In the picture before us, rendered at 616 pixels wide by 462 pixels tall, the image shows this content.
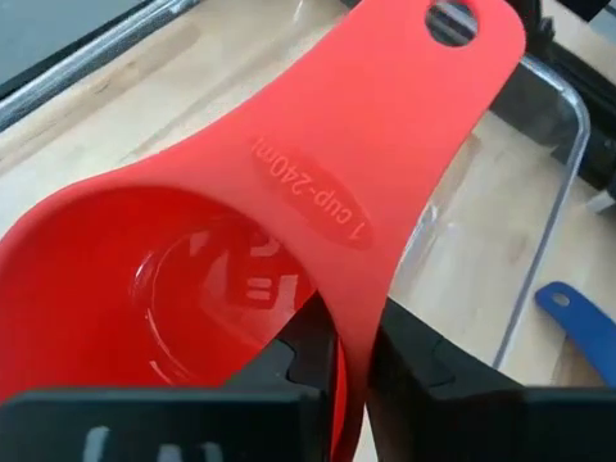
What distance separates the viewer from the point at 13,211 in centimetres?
20.5

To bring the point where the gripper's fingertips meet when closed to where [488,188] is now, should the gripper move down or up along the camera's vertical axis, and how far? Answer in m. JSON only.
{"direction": "up", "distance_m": 0.049}

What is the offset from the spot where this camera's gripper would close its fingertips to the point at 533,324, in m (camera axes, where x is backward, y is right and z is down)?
(-0.144, 0.127, 0.038)

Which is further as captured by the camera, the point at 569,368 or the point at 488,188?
the point at 488,188

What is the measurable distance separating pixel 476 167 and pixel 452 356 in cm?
25.1

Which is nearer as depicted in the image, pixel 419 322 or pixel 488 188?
pixel 419 322

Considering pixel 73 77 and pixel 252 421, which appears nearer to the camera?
pixel 252 421

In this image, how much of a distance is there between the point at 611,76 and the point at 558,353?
0.270m

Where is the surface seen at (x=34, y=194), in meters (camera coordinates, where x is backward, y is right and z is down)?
(-0.211, -0.139, -0.019)

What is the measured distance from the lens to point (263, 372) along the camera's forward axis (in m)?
0.062

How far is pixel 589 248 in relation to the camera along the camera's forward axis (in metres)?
0.288

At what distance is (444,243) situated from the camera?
0.855 ft

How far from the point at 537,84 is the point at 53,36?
4.204ft

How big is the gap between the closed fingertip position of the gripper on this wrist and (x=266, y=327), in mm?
43

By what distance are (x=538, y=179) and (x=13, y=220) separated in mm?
329

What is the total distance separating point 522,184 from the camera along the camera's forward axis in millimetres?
296

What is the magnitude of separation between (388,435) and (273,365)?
34 mm

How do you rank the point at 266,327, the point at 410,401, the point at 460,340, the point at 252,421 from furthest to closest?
the point at 460,340, the point at 266,327, the point at 410,401, the point at 252,421

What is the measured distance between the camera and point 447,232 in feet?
0.865

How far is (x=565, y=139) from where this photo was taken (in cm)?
31.0

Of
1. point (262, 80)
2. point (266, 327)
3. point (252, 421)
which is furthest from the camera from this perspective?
point (262, 80)

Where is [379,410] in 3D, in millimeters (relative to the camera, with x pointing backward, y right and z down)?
(-86, 15, 37)

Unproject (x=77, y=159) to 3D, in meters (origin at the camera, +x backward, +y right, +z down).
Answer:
(-0.224, -0.124, -0.038)

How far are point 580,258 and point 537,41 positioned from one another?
147 millimetres

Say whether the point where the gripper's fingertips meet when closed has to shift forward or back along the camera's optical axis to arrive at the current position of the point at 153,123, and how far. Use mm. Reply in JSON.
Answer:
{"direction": "forward", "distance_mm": 134}

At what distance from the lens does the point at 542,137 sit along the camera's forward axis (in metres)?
0.315

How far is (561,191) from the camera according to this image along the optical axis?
30.1cm
